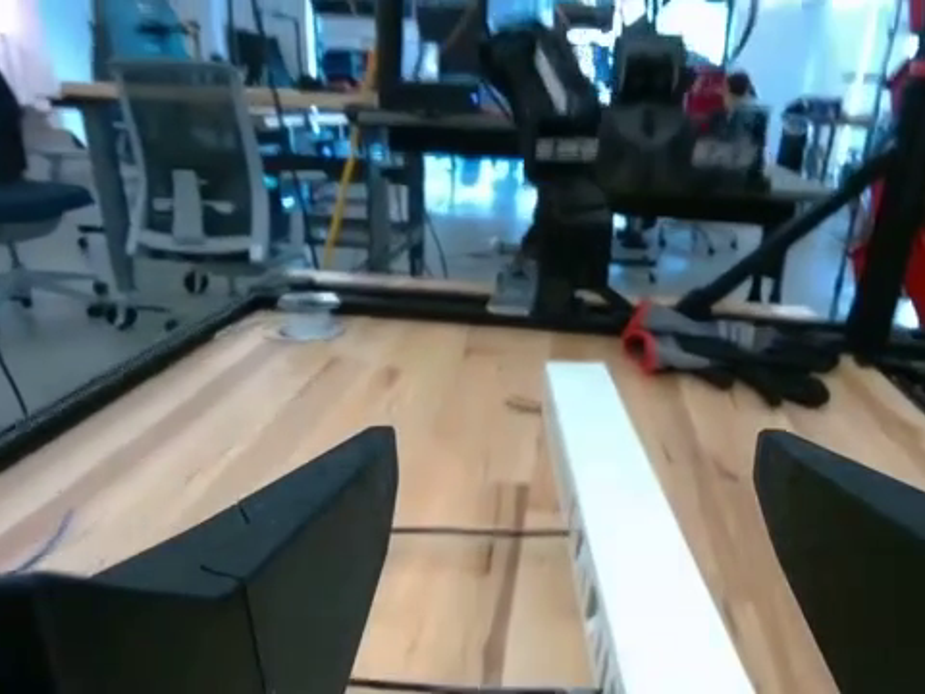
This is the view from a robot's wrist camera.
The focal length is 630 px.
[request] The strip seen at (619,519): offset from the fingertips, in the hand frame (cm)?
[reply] right: 3.6, down: 13.7, forward: 17.9
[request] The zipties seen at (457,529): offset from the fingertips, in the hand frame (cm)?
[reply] left: 5.4, down: 16.9, forward: 21.5
